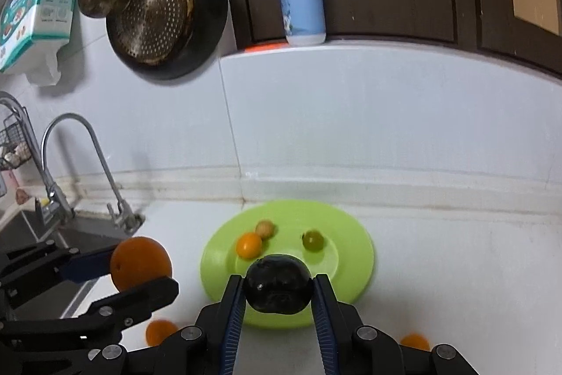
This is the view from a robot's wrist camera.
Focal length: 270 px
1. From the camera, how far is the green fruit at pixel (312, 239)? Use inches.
I'd estimate 13.3 inches.
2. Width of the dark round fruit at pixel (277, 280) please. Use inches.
Maybe 1.2 inches.
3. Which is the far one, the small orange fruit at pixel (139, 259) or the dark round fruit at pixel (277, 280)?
The small orange fruit, by depth.
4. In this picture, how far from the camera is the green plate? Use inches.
The green plate sits about 12.8 inches away.
